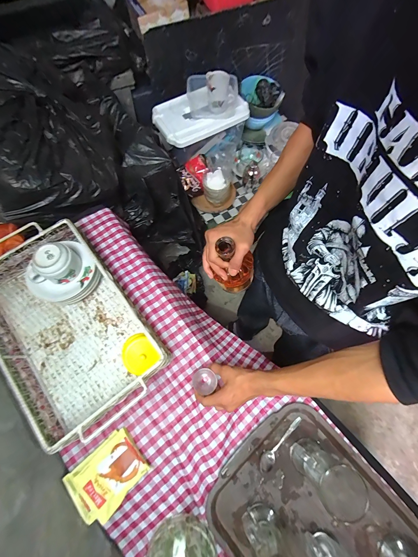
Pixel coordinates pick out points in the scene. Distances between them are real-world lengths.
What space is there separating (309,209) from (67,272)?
18.97 inches

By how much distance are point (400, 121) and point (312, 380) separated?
31.2 cm

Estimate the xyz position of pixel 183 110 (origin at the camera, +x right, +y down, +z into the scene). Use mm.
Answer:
(-104, -692, 986)

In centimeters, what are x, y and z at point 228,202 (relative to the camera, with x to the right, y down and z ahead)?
(8.6, -33.3, 105.0)

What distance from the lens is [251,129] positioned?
1154 mm

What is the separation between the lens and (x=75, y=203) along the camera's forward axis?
2.025ft

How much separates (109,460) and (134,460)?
4.6cm

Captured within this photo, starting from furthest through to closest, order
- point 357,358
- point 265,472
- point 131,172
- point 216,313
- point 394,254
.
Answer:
point 216,313
point 131,172
point 265,472
point 357,358
point 394,254

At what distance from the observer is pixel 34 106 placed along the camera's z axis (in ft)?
1.937

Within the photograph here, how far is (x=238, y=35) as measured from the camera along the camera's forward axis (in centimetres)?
100.7

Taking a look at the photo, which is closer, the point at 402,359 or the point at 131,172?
the point at 402,359

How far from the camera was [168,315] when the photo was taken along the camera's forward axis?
561 millimetres

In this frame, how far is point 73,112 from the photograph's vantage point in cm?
64.5

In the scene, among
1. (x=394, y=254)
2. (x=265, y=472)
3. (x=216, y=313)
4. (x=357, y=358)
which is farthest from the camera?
(x=216, y=313)

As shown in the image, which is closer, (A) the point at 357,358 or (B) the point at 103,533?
(A) the point at 357,358

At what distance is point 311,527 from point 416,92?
687mm

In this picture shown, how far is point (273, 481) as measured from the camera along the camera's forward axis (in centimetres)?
48.7

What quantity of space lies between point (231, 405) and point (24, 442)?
1.211 ft

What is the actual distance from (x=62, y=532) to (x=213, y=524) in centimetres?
26.1

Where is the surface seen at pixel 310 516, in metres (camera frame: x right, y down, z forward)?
(0.200, 0.467, 0.471)

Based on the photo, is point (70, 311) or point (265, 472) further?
point (70, 311)

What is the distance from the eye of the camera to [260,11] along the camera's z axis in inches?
38.78

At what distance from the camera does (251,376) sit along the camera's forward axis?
1.424 ft
